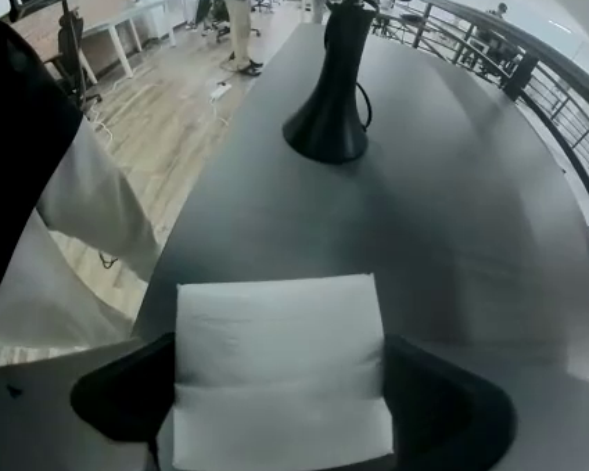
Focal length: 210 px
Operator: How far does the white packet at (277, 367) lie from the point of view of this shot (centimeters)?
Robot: 8 centimeters
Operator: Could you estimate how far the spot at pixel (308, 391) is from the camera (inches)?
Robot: 3 inches
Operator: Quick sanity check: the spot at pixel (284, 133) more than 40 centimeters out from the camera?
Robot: no
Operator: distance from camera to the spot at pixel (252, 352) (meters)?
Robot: 0.08 meters
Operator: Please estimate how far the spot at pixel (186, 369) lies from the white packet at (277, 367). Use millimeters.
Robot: 41 millimeters
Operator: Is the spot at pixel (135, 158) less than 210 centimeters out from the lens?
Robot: yes
